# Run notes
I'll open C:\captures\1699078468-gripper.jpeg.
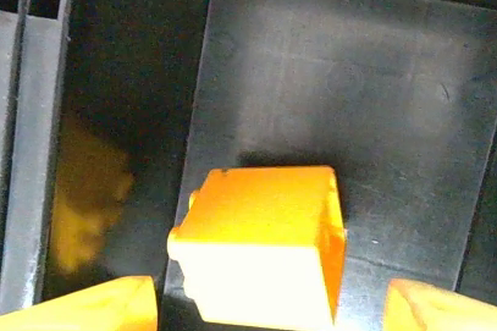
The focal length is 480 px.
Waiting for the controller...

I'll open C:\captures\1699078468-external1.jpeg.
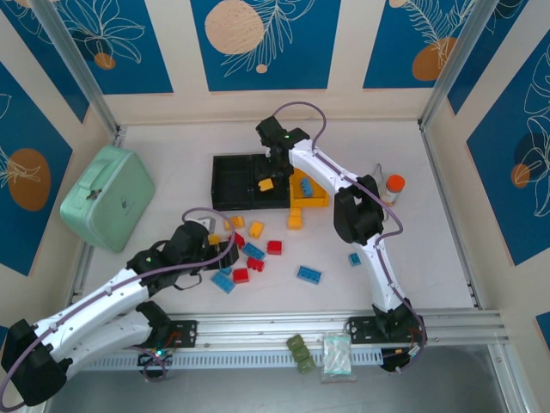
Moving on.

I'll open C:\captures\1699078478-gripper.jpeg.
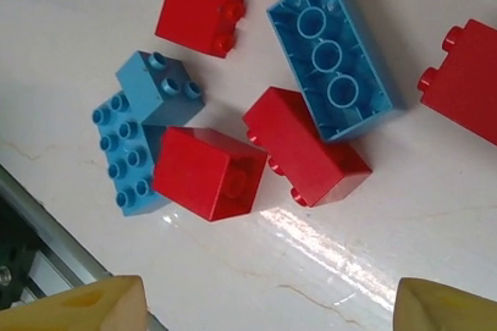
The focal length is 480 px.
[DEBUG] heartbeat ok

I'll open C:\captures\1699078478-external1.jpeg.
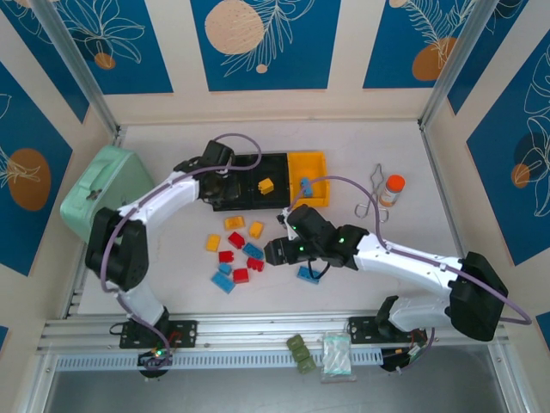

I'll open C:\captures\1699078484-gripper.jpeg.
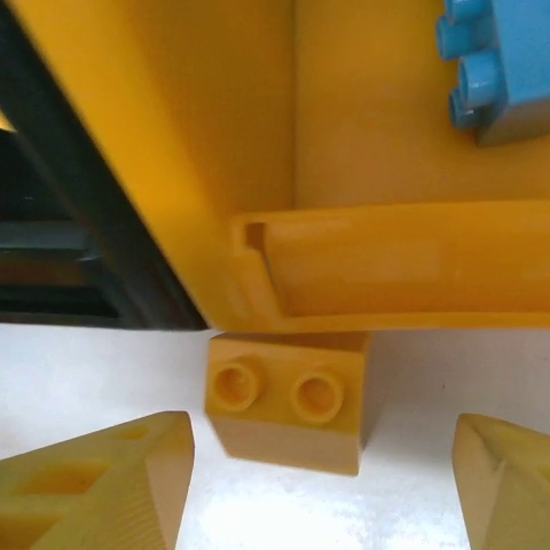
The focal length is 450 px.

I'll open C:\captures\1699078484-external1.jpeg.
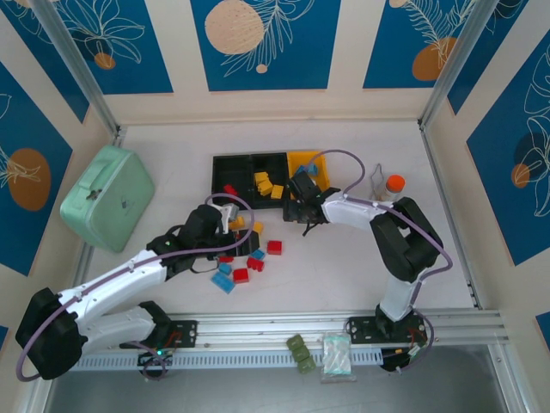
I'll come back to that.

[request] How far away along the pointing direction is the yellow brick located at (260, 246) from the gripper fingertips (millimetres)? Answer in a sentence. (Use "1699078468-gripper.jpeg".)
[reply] Measured along the approach axis, the fingertips are short of the yellow brick located at (260, 246) by 23 mm.
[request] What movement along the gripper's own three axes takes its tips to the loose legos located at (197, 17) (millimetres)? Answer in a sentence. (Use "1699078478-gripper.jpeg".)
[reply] In the end effector's own frame, reaching the loose legos located at (197, 17) takes a move of 36 mm to the left, 15 mm up and 167 mm forward.
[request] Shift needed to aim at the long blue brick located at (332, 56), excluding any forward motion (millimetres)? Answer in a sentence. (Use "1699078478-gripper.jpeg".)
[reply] The sideways and vertical offset from the gripper's axis to the long blue brick located at (332, 56) is 26 mm to the right and 10 mm up.
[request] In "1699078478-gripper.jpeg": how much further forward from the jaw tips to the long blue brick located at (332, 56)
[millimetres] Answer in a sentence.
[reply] Counting only the direction the gripper points, the long blue brick located at (332, 56) is ahead of the jaw tips by 123 mm.
